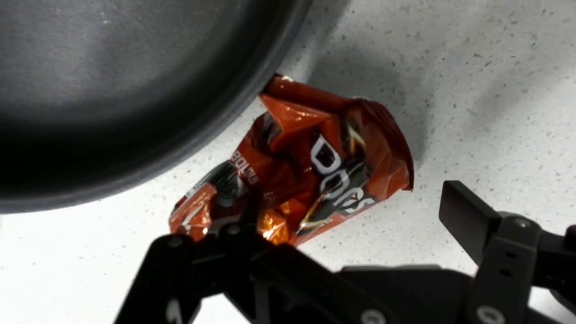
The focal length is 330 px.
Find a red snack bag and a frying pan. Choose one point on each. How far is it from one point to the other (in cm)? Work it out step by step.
Red snack bag: pixel (321, 159), depth ≈ 14.7 cm
Frying pan: pixel (135, 73), depth ≈ 17.1 cm
Difference across the image ≈ 10.4 cm
Depth difference = 17.1 - 14.7 = 2.4 cm
Total distance = √(difference across the image² + depth difference²) = √(10.4² + 2.4²) = 10.7 cm
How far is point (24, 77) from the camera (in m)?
0.17
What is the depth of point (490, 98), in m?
0.20
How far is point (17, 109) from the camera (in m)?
0.17
